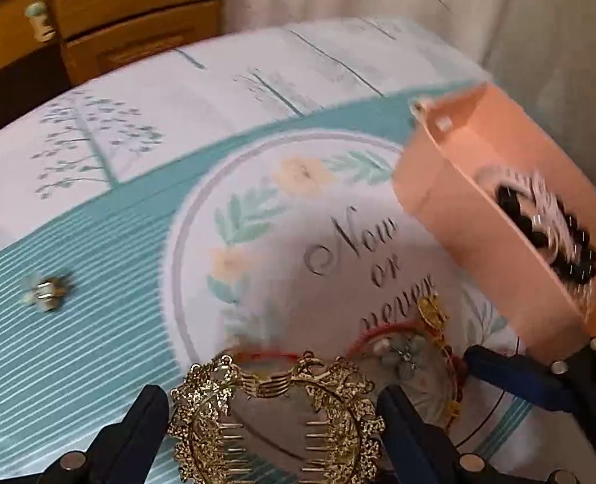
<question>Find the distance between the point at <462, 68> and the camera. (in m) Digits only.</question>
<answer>0.337</answer>
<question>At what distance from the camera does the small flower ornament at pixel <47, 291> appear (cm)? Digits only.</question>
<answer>13.3</answer>
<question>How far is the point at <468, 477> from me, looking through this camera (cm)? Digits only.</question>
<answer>6.5</answer>
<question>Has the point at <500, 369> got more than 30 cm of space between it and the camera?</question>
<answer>No</answer>
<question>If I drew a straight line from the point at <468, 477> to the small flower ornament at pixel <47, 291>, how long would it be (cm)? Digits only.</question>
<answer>17.7</answer>
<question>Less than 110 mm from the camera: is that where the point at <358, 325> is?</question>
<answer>No</answer>
